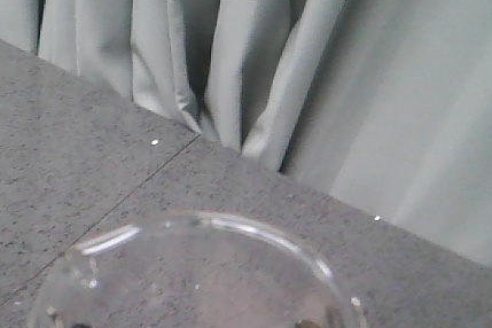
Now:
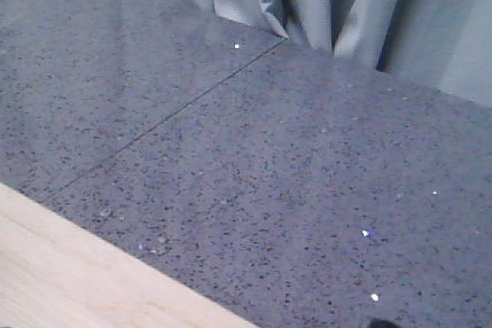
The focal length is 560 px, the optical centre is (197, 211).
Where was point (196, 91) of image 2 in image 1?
[117, 195]
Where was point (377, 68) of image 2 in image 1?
[280, 170]
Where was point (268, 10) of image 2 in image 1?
[184, 109]
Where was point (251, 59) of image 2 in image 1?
[168, 157]
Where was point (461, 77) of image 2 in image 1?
[350, 183]
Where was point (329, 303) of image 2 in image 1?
out of view
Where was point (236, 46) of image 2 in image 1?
[154, 142]
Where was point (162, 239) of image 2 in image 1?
out of view
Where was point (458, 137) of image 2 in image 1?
[346, 248]
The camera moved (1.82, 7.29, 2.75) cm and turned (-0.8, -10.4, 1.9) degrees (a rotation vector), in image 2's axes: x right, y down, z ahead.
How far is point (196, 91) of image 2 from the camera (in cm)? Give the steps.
In image 1: (117, 195)
Lens distortion: small
Without the rotation = (117, 195) rotated by (0.8, 10.4, -1.9) degrees = (219, 188)
Parallax in y = 188 − 91 = 97 px
Pixels from centre = 188 − 211 = -23 px
Depth = (focal length × move down − pixels from centre × move ahead) / parallax = (560 × 7.29 − (-23) × 2.75) / 97 = (4082.4 − (-63.25)) / 97 = 4145.65 / 97 = 42.7 cm
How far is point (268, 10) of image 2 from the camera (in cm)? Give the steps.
In image 1: (184, 109)
Lens distortion: small
Without the rotation = (184, 109) rotated by (0.8, 10.4, -1.9) degrees = (283, 98)
Parallax in y = 98 − 10 = 88 px
Pixels from centre = 98 − 211 = -113 px
Depth = (focal length × move down − pixels from centre × move ahead) / parallax = (560 × 7.29 − (-113) × 2.75) / 88 = (4082.4 − (-310.75)) / 88 = 4393.15 / 88 = 49.9 cm
